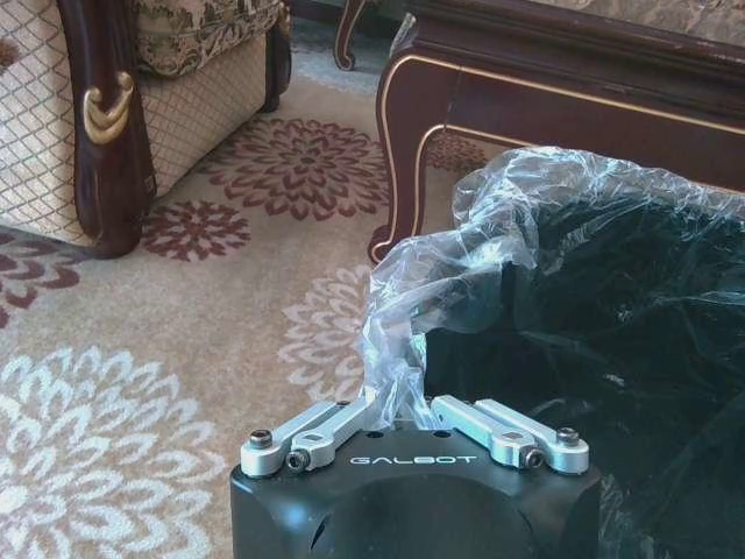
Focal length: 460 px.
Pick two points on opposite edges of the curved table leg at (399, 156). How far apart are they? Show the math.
Real span ≈ 38.5 cm
Endpoints: (373, 261), (424, 61)
Span in the image = √((424 - 373)² + (261 - 61)²) = 206 px
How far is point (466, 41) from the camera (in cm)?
65.9
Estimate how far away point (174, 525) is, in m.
0.518
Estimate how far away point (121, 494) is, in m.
0.535
